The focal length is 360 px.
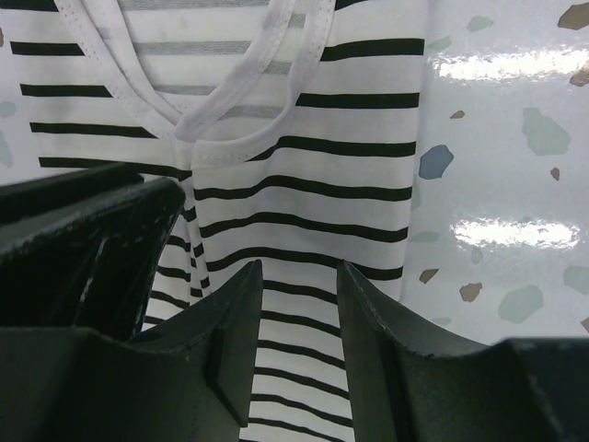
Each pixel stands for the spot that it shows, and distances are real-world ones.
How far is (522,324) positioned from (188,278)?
0.17 meters

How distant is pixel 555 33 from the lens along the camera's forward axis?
12.9 cm

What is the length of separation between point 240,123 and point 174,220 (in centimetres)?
5.7

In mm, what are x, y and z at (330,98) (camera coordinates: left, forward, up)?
(-12, 153, 54)

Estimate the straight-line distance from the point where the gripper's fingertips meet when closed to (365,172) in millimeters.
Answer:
51

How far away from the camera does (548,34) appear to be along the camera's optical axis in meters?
0.13

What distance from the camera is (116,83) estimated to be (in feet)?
0.57

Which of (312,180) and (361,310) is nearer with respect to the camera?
(361,310)

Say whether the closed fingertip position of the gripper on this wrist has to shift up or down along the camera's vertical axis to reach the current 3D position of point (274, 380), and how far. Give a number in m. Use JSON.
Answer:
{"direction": "down", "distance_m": 0.073}

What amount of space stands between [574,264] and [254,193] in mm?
144

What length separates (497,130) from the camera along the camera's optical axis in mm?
143

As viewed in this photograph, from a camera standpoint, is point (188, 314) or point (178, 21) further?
point (178, 21)

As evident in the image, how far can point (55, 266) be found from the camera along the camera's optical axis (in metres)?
0.10

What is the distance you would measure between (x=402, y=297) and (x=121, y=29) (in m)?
0.18

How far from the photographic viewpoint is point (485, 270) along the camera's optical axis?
0.16 meters

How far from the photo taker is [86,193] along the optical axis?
0.431 feet

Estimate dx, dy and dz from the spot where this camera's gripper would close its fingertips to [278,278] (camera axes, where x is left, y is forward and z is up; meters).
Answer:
(0.011, 0.040, -0.009)

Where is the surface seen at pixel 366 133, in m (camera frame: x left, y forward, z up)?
(-0.027, 0.151, 0.039)

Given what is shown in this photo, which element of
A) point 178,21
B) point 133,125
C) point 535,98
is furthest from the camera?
point 133,125

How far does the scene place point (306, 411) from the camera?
216 mm

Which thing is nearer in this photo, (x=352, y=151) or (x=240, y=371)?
(x=240, y=371)

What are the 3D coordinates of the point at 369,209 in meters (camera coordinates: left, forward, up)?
(-0.030, 0.162, 0.008)

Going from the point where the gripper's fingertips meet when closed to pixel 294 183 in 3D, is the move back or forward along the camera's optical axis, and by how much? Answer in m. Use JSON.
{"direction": "forward", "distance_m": 0.021}

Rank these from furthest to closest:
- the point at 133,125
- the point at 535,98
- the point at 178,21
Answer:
1. the point at 133,125
2. the point at 178,21
3. the point at 535,98

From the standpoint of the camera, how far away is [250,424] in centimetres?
23.0

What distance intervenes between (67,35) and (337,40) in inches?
5.19

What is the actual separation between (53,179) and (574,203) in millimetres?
199
